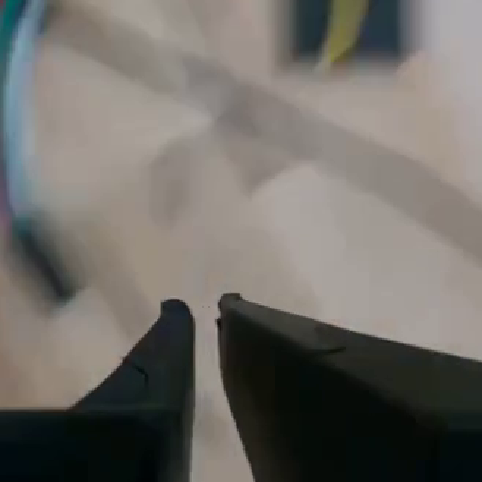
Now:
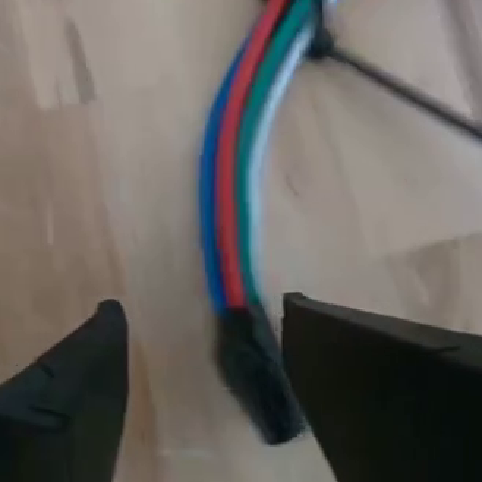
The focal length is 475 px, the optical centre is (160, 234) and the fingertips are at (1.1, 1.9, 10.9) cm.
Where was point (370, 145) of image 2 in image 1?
[101, 78]
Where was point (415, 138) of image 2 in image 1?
[132, 67]
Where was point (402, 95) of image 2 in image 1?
[119, 32]
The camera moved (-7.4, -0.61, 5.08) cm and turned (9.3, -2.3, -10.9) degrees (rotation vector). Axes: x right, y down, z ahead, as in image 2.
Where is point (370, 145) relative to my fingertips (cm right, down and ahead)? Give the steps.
Same point in image 1: (101, 78)
Lens distortion: small
Corrected for the turn = (101, 78) rotated by (-9.3, 2.3, 10.9) degrees = (144, 154)
Parallax in x = 144 - 370 = -226 px
Pixels from centre = 144 - 160 = -16 px
Depth = (focal length · move right - pixels from centre · move ahead) / parallax = (475 · (-7.4) - (-16) · 5.08) / (-226) = (-3515 - (-81.28)) / (-226) = -3433.72 / (-226) = 15.2 cm
Right of the camera = (x - centre x) · depth / focal length = (370 - 160) · 15.2 / 475 = 6.7 cm
Down from the camera = (y - centre y) · depth / focal length = (145 - 234) · 15.2 / 475 = -2.8 cm
Offset = (right, down, depth) - fingertips = (6.7, -2.8, 15.2) - (1.1, 1.9, 10.9) = (5.6, -4.7, 4.3) cm
Between the fingers? no
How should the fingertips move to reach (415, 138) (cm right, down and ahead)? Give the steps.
Same point in image 1: (132, 67)
Lens distortion: small
Corrected for the turn = (132, 67) rotated by (-9.3, 2.3, 10.9) degrees = (175, 149)
Parallax in x = 175 - 415 = -240 px
Pixels from centre = 175 - 160 = 15 px
Depth = (focal length · move right - pixels from centre · move ahead) / parallax = (475 · (-7.4) - 15 · 5.08) / (-240) = (-3515 - 76.2) / (-240) = -3591.2 / (-240) = 15.0 cm
Right of the camera = (x - centre x) · depth / focal length = (415 - 160) · 15.0 / 475 = 8.1 cm
Down from the camera = (y - centre y) · depth / focal length = (138 - 234) · 15.0 / 475 = -3.0 cm
Offset = (right, down, depth) - fingertips = (8.1, -3.0, 15.0) - (1.1, 1.9, 10.9) = (7.0, -4.9, 4.1) cm
Between the fingers? no
